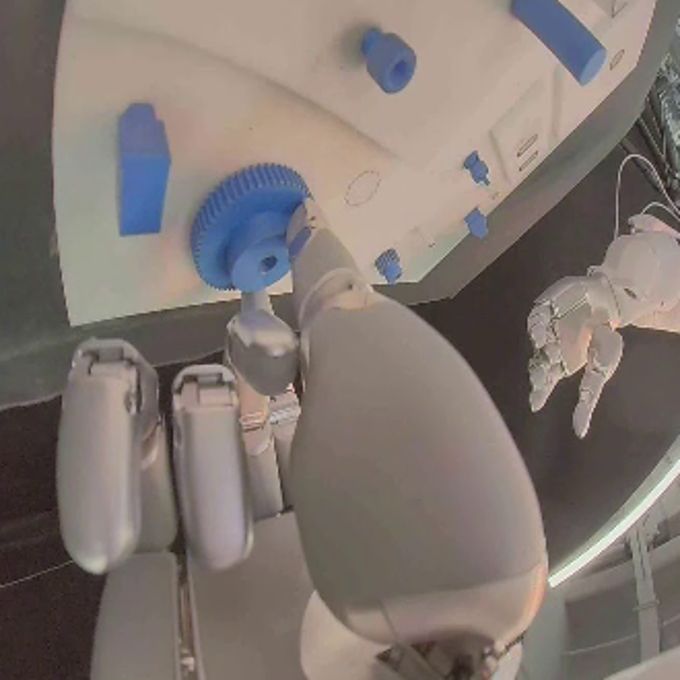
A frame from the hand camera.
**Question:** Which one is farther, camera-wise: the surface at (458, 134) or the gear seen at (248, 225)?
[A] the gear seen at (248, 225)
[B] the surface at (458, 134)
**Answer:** B

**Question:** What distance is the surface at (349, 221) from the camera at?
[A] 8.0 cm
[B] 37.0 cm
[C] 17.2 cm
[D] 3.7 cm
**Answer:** C

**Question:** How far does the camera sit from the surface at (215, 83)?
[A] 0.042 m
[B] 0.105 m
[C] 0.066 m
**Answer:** C

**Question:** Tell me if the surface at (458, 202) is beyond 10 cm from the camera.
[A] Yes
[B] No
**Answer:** A

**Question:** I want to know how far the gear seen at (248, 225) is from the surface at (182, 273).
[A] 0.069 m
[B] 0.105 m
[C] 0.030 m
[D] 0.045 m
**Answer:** D

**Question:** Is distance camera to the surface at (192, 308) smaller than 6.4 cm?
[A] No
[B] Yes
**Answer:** A

